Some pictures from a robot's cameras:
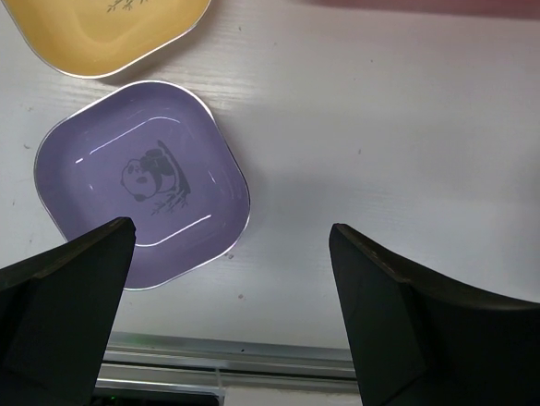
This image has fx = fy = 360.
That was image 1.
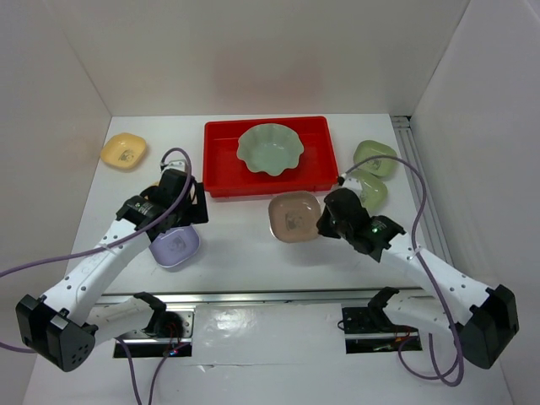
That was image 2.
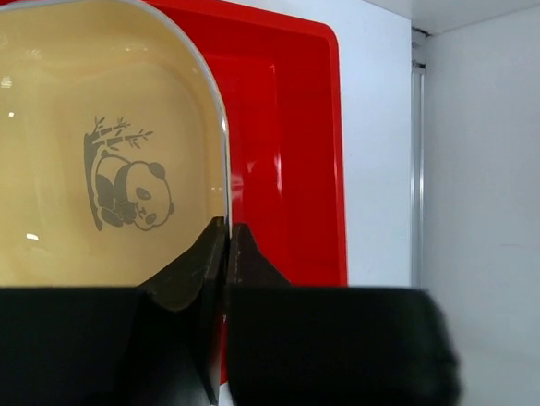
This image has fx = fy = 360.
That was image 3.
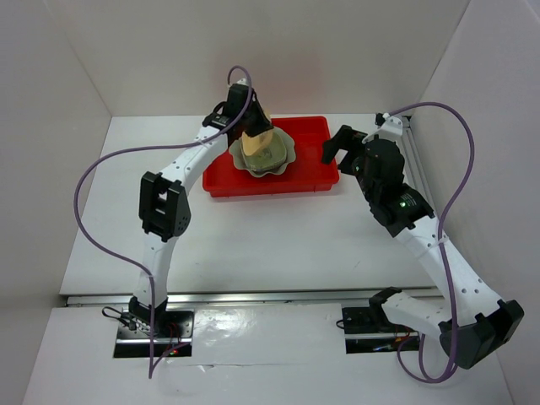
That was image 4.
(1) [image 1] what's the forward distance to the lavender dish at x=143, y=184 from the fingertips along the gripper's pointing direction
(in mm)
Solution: 111
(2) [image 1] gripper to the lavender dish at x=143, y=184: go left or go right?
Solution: left
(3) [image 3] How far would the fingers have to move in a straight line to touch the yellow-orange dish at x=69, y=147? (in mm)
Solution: 89
